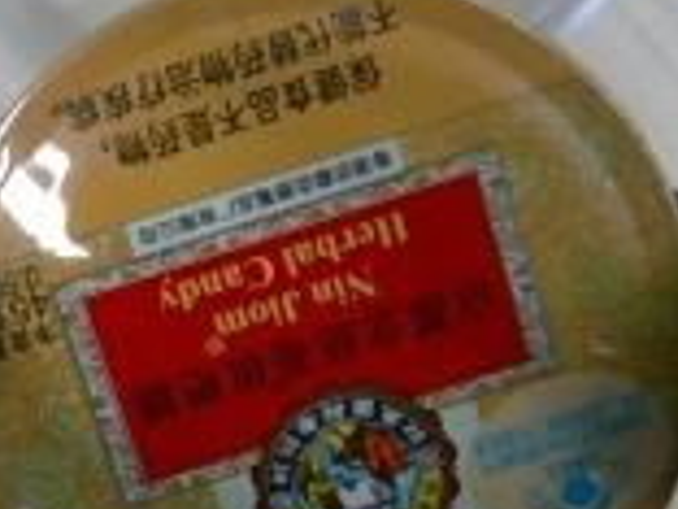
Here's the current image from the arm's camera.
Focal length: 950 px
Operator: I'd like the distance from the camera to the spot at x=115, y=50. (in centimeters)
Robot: 6.8 cm
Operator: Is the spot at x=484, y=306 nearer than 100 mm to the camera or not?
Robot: Yes
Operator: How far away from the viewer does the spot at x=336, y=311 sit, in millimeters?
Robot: 73 mm
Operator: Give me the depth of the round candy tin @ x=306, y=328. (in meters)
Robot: 0.073 m
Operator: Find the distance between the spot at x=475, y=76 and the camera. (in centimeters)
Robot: 7.2 cm
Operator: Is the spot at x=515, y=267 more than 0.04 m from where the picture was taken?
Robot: Yes
